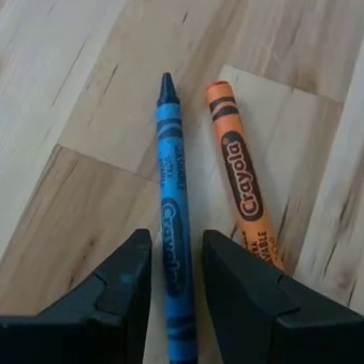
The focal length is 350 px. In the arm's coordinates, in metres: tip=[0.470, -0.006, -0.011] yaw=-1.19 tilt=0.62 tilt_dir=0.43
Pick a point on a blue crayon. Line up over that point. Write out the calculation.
Blue crayon: at (170, 195)
Where the gripper would land: (181, 248)
Gap right in the image ≈ -0.004 m
Gap up in the image ≈ 0.015 m
Image right, in the arm's axes = (cos(yaw), sin(yaw)) = (cos(-1.19), sin(-1.19)) = (0.372, -0.928)
Image up, in the arm's axes = (-sin(yaw), cos(yaw)) = (0.928, 0.372)
Move = gap right × image right + gap up × image up = -0.004 × (0.372, -0.928) + 0.015 × (0.928, 0.372) = (0.012, 0.009) m
Target = tip + move = (0.470, -0.006) + (0.012, 0.009) = (0.482, 0.003) m
Distance to move = √(0.012² + 0.009²) = 0.015 m
Lined up before the move (within 0.02 m)? 0.015 < 0.02, so yes
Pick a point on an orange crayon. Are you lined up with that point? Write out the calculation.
Orange crayon: at (243, 185)
Where the gripper would land: (181, 248)
Gap right in the image ≈ 0.019 m
Gap up in the image ≈ 0.018 m
Image right, in the arm's axes = (cos(yaw), sin(yaw)) = (cos(-1.19), sin(-1.19)) = (0.372, -0.928)
Image up, in the arm's axes = (-sin(yaw), cos(yaw)) = (0.928, 0.372)
Move = gap right × image right + gap up × image up = 0.019 × (0.372, -0.928) + 0.018 × (0.928, 0.372) = (0.024, -0.011) m
Target = tip + move = (0.470, -0.006) + (0.024, -0.011) = (0.494, -0.017) m
Distance to move = √(0.024² + (-0.011)²) = 0.026 m
Lined up (within 0.02 m)? 0.026 ≥ 0.02, so no
